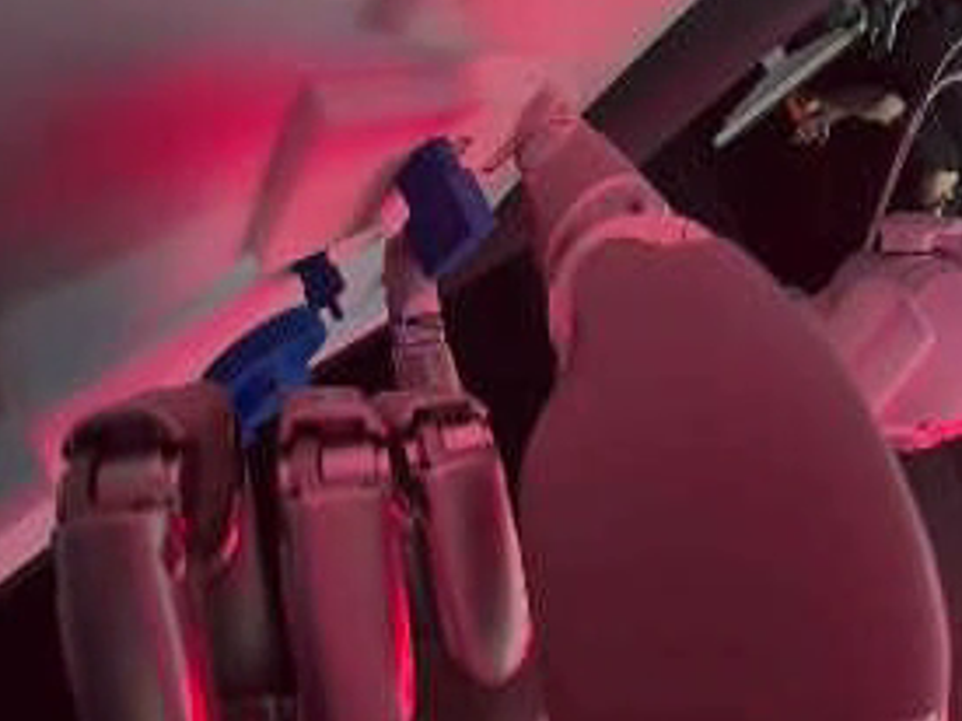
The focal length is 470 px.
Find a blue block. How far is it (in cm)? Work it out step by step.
Pixel: (453, 218)
Opposite edges: (407, 224), (476, 189)
Size in the image = √((476 - 407)² + (224 - 189)²) = 77 px
Physical size ≈ 2.0 cm
Depth = focal length · physical size / size in the image = 470 · 2.0 / 77 = 12.2 cm
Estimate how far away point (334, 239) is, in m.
0.129
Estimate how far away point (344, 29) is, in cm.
7.4
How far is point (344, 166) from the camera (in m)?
0.100
